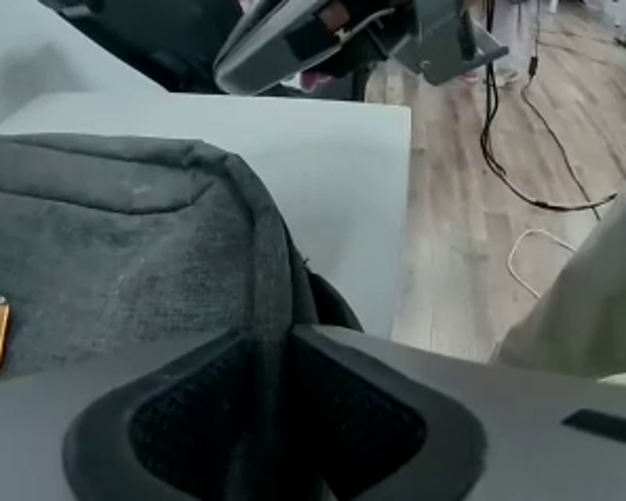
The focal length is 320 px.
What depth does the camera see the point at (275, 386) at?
approx. 108 millimeters

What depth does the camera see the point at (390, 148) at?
approx. 259 millimeters

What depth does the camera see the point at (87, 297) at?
approx. 146 millimeters

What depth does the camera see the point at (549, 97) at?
approx. 1492 millimeters

